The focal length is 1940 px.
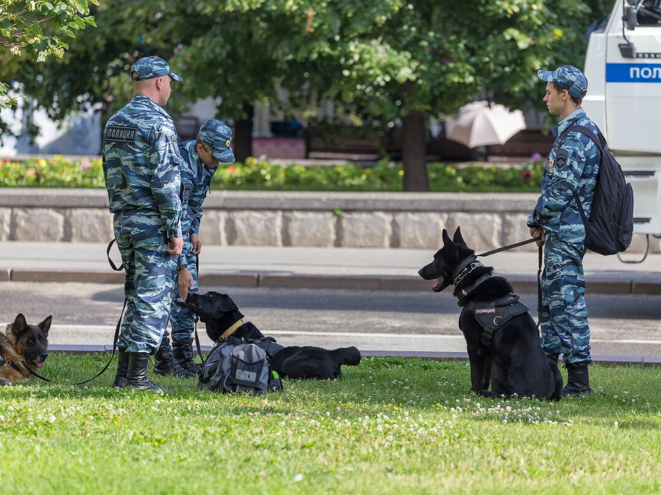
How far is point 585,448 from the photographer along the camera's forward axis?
8.98m

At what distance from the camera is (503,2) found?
91.6 ft

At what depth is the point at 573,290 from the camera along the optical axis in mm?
12278

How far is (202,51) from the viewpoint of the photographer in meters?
30.5

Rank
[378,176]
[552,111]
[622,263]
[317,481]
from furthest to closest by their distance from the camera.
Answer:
1. [378,176]
2. [622,263]
3. [552,111]
4. [317,481]

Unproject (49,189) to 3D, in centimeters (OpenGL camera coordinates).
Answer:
(-438, 90, -3015)

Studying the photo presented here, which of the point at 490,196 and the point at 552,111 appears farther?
the point at 490,196

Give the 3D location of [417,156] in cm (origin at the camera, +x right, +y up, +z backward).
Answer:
(152, 159, -3403)

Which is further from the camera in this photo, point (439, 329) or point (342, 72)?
point (342, 72)

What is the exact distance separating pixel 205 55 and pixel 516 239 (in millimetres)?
6010

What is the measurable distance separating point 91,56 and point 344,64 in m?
7.50

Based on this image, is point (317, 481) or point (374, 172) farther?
point (374, 172)

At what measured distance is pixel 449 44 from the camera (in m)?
29.3

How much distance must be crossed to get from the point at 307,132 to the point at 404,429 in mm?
51750

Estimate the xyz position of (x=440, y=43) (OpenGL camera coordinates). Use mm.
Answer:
(1663, 3095, -29372)

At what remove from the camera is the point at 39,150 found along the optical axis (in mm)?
73023

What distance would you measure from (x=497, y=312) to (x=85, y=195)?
1788 centimetres

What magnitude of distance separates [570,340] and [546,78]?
1.68 metres

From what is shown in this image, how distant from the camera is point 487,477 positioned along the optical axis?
7909mm

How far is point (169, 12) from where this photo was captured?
31521 mm

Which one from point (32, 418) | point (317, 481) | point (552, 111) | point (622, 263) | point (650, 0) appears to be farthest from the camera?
point (622, 263)

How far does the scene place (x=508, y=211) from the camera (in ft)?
91.2

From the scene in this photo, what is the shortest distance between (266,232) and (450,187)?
7195 millimetres
